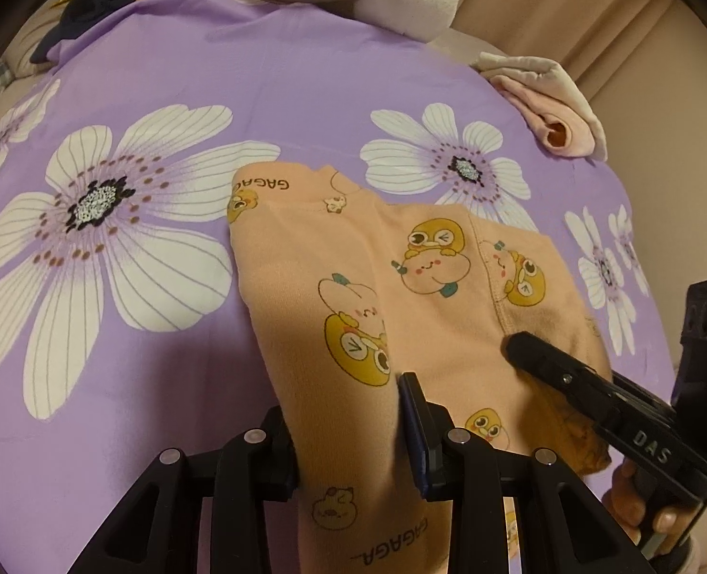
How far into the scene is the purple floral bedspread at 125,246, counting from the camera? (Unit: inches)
5.1
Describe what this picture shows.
Black gripper jaws are at a peach-orange piece of clothing printed with yellow cartoon characters, above a purple bed cover with big white flowers, while a hand holds another black tool marked DAS at the right.
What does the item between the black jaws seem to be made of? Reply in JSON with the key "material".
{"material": "soft fabric"}
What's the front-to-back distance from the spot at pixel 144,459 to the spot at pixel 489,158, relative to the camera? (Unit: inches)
9.3
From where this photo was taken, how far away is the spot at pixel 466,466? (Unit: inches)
2.4
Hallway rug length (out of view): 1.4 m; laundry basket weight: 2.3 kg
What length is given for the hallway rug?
The hallway rug's length is given as 1.4 m.
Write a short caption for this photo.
Black grippers hold a cartoon-print orange cloth over a purple floral bedspread.
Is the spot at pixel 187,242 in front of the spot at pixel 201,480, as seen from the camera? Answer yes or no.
no
